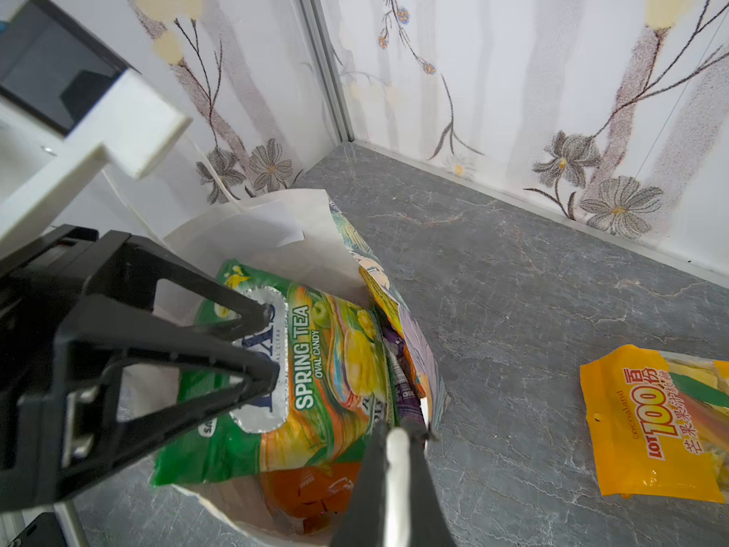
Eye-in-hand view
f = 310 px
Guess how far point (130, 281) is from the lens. About 175 millimeters from the camera.
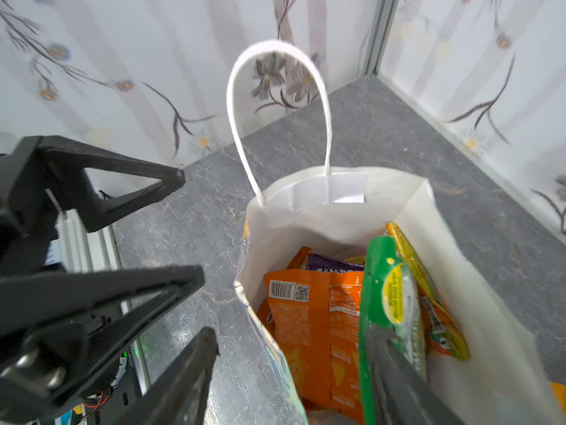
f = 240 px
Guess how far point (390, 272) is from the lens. About 142 millimeters from the camera.
